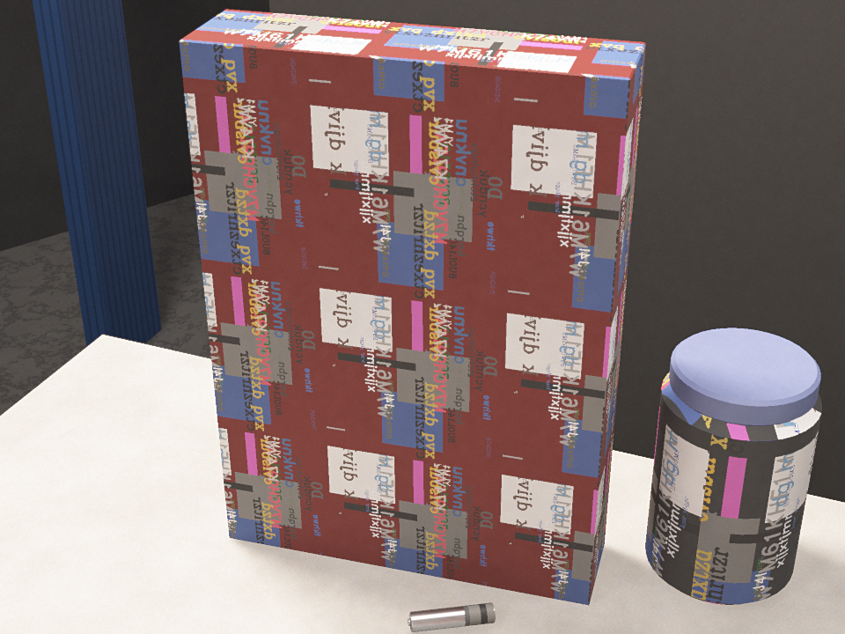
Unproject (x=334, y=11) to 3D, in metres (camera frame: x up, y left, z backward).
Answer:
(0.257, 0.074, -1.072)

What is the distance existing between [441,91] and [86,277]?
5.834 ft

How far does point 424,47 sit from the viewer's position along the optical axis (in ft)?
1.882

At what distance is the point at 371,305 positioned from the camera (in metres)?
0.625

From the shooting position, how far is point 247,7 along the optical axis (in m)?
2.911

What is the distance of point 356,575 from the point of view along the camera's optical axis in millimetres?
701

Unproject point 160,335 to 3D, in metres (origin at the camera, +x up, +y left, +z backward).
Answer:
(-0.034, 0.500, -2.433)

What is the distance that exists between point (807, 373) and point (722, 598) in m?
0.129

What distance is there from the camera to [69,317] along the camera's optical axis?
2494mm

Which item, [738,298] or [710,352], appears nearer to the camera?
[710,352]

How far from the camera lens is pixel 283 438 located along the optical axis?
0.681 metres

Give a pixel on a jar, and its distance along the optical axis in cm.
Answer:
(732,464), 62.8 cm

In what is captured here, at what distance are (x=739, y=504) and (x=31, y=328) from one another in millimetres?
2038

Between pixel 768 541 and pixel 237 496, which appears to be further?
pixel 237 496

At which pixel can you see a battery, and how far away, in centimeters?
(451, 617), 65.8 centimeters

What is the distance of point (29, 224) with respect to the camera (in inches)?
109.01

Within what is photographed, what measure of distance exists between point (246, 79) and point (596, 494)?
0.266 m

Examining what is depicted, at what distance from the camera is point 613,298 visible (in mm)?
586
